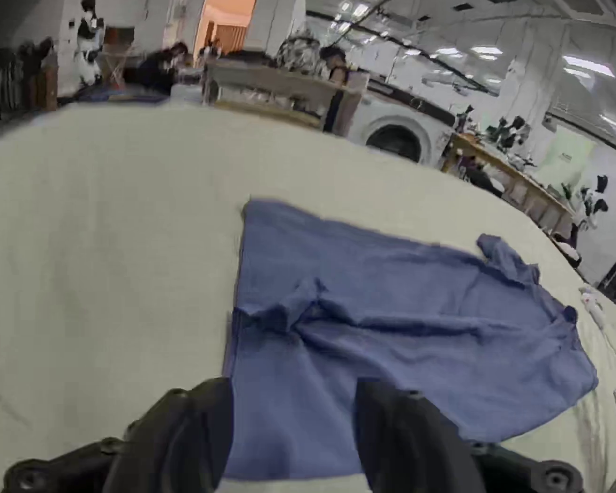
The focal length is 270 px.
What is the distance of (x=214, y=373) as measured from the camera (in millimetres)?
158

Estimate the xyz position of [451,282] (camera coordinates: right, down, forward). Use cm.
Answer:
(18.4, 4.4, 31.2)

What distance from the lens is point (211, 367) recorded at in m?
0.160

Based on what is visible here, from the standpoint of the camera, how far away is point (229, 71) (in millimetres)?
1393

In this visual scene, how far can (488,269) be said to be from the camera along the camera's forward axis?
0.373 meters

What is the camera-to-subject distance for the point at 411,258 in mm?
318

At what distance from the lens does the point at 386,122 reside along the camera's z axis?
1.367 m

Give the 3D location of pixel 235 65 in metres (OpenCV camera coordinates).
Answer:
(-0.422, -1.124, 1.375)

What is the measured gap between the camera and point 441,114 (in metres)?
1.293

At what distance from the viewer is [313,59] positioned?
4.246 feet

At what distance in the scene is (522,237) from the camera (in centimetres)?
61.6

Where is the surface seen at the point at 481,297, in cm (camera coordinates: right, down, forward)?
(24.0, 6.6, 31.7)
